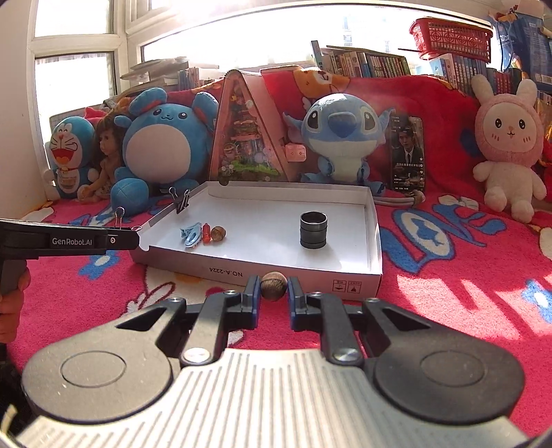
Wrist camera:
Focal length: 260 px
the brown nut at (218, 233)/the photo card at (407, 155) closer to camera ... The brown nut.
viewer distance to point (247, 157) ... 49 cm.
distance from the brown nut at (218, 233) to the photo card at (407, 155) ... 39 cm.
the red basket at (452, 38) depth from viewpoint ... 36 cm.
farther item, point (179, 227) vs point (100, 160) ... Point (100, 160).
